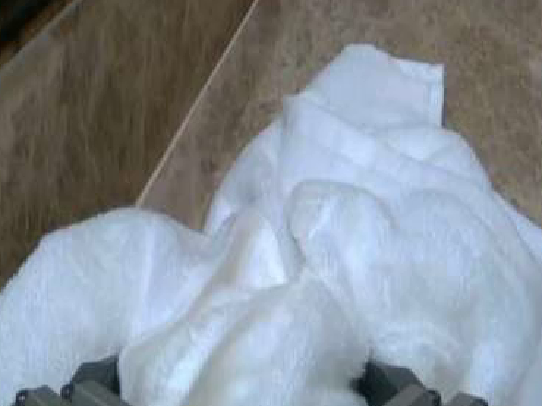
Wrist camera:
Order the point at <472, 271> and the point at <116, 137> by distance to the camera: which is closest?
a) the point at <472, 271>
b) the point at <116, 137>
a) the point at <472, 271>
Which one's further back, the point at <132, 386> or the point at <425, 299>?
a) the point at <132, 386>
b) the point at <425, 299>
b) the point at <425, 299>
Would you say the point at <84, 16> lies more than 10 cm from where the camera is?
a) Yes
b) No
a) Yes
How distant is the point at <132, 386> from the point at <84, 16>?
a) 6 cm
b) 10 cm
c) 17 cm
c) 17 cm
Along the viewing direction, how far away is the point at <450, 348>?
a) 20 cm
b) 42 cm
a) 20 cm
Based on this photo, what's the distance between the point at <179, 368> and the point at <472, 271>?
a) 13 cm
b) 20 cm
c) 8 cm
a) 13 cm
